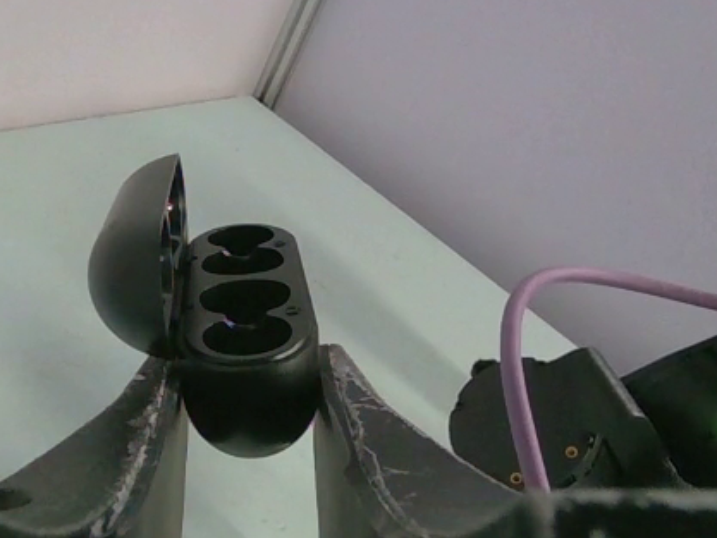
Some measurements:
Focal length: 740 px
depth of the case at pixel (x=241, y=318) 13 cm
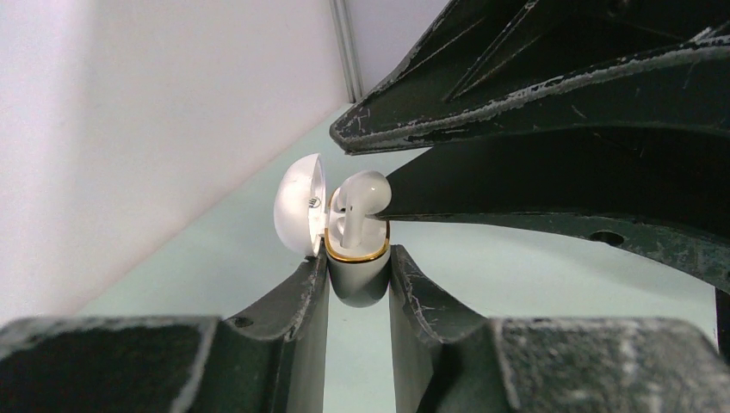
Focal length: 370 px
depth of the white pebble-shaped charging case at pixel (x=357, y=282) 13 cm
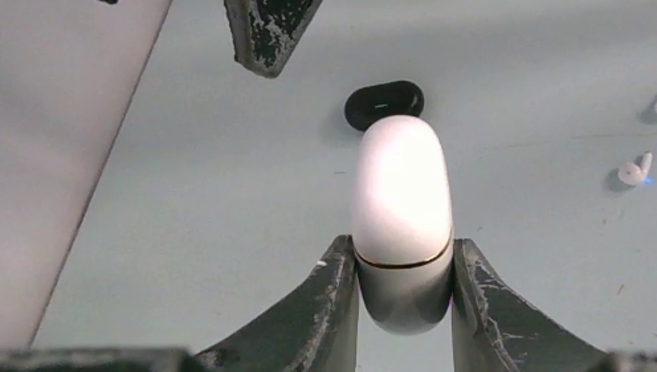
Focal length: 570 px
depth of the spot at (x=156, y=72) 60 cm
